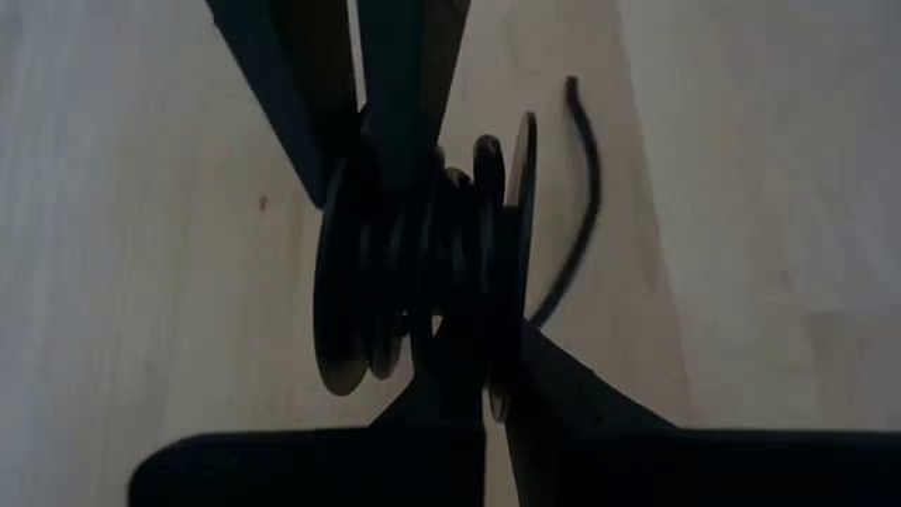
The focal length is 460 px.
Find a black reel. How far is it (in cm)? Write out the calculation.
Location: (424, 254)
Opposite edges: (318, 254), (528, 254)
Apparent span = 528 - 318 = 210 px
Real span ~ 4.0 cm
Distance = focal length * real span / apparent span = 460 * 4.0 / 210 = 8.8 cm
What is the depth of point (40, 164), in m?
0.181
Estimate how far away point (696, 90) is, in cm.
18.4
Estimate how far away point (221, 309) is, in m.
0.161
